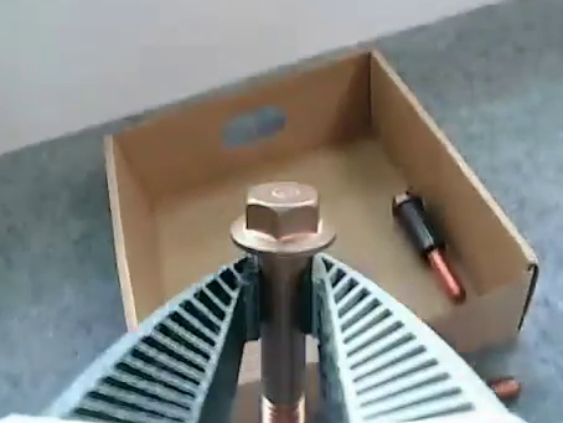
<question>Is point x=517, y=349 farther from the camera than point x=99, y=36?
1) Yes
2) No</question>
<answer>2</answer>
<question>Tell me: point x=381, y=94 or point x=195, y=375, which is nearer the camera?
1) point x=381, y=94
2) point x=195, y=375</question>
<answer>2</answer>
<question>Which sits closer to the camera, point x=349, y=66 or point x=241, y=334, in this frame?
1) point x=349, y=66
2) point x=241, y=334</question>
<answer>2</answer>
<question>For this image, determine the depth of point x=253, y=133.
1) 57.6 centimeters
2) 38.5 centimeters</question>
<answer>2</answer>
